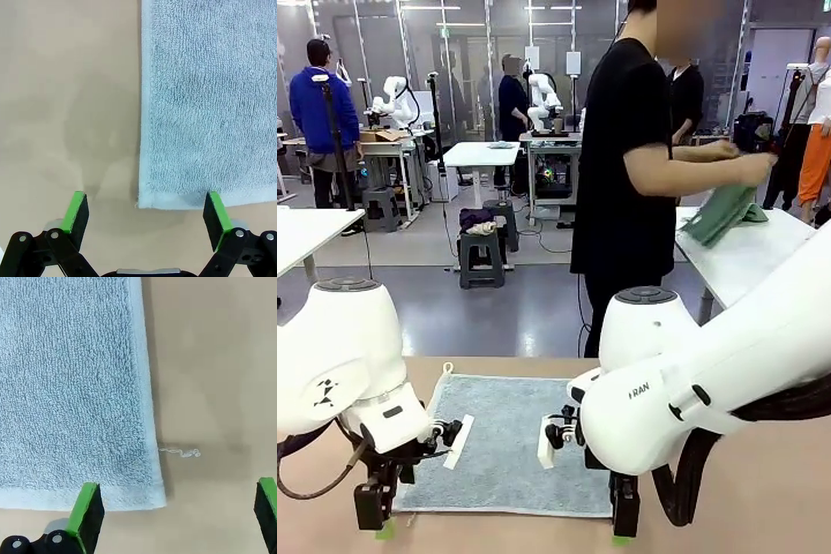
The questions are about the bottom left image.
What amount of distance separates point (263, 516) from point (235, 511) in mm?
59

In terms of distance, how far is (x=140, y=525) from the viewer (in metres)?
0.181

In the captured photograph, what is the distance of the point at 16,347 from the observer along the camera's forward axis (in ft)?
0.465

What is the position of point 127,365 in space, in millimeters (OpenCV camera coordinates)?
(-6, -26, 140)

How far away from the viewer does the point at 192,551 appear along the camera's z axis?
187 mm

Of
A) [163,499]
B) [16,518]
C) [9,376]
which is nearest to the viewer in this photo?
[9,376]

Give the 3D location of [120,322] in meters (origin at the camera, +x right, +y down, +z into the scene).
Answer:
(-0.010, -0.046, 0.132)

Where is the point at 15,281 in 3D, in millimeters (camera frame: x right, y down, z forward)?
(-69, -71, 128)

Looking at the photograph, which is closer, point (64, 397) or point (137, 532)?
point (64, 397)

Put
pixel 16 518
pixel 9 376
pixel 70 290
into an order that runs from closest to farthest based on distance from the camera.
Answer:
1. pixel 70 290
2. pixel 9 376
3. pixel 16 518

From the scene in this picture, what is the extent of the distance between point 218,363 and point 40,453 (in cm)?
11.8

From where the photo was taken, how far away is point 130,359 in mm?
139

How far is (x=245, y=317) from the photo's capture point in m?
0.125

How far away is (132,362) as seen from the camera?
5.48 inches

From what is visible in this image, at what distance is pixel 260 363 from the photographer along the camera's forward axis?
0.132 metres

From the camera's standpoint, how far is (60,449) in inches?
6.40

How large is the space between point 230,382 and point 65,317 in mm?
93

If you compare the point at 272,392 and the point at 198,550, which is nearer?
the point at 272,392

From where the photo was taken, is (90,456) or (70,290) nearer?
(70,290)

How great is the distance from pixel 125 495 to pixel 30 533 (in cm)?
9.4

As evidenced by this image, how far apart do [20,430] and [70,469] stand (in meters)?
0.039

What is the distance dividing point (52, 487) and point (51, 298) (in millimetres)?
116

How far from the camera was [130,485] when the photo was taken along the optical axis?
6.59 inches
